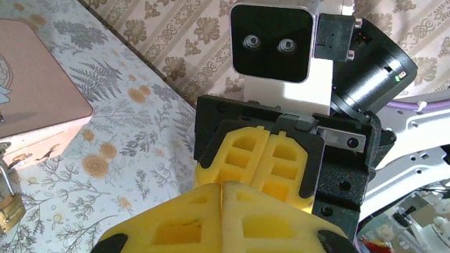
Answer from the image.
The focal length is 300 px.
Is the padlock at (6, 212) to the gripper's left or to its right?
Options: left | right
left
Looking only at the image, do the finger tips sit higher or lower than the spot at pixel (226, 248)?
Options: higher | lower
higher
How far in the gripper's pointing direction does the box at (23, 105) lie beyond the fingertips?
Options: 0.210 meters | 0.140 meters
0.210 meters
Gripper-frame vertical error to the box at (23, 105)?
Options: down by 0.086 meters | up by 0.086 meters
down by 0.086 meters
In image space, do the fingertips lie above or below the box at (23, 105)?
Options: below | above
below
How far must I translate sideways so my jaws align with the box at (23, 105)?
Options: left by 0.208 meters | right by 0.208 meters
left by 0.208 meters
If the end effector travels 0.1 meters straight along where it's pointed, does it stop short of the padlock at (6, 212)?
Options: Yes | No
Yes
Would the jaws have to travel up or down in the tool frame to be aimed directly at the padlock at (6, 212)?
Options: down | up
down
